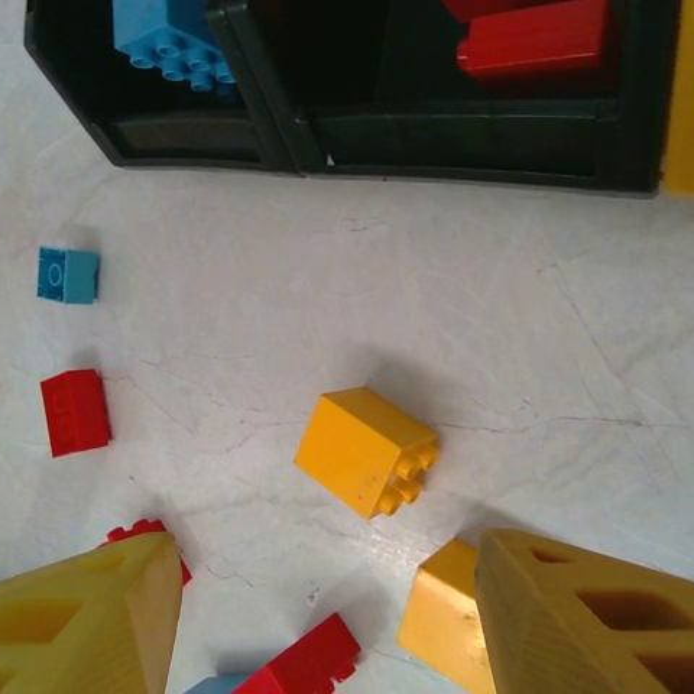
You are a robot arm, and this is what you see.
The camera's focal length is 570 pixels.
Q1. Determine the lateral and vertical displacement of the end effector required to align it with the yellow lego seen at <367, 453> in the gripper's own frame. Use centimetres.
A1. right by 1.6, down by 5.1

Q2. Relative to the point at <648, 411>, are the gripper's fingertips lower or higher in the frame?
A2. lower

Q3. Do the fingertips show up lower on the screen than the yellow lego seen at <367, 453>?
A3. yes

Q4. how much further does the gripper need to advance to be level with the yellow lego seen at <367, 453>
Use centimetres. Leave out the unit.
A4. 9.8

